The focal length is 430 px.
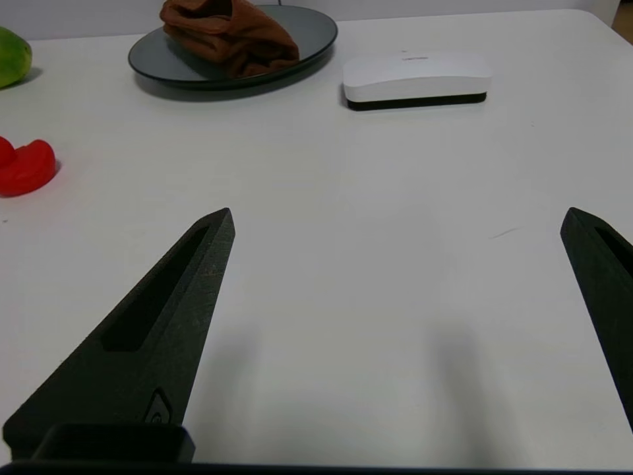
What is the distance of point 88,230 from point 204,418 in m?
0.169

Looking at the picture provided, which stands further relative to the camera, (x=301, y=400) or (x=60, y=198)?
(x=60, y=198)

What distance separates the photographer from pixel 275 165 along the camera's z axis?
0.330m

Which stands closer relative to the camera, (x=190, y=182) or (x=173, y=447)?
(x=173, y=447)

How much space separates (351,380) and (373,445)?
1.20 inches

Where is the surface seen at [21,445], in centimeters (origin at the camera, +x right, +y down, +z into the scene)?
(-4.5, 3.2, 7.0)

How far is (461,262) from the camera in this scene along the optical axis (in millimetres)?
236

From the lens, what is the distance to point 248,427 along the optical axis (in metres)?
0.184

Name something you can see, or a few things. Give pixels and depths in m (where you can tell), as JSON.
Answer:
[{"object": "plate", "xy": [159, 62]}, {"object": "cloth", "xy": [231, 33], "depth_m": 0.398}]

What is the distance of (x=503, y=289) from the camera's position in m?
0.218

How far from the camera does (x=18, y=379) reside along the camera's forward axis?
8.61 inches

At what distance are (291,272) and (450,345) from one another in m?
0.097

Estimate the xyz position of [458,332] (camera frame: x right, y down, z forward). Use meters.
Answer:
(0.070, 0.046, 0.203)

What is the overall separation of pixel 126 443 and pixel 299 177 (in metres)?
0.260

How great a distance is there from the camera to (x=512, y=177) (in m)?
0.288

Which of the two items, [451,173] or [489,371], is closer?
[489,371]

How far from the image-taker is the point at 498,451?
0.161 m

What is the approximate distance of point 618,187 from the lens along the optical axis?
0.266 m
